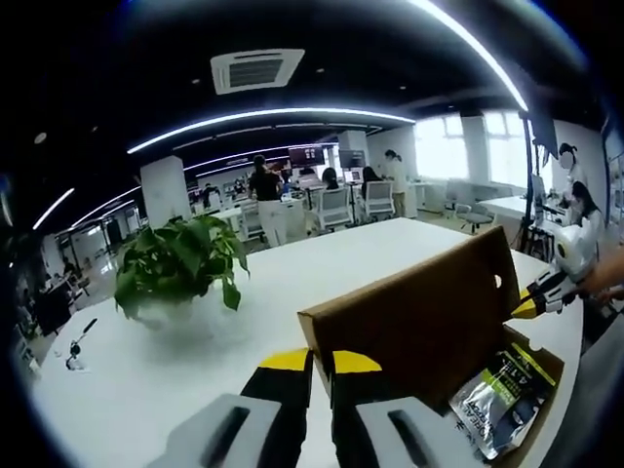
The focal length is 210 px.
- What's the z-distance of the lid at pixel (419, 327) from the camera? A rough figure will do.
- about 15 cm
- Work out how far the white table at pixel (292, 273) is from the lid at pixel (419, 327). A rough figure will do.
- about 60 cm
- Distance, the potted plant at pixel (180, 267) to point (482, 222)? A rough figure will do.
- about 297 cm
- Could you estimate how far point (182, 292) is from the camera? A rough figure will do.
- about 32 cm
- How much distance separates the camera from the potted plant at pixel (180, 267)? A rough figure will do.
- about 31 cm
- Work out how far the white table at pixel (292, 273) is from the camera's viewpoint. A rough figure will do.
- about 72 cm
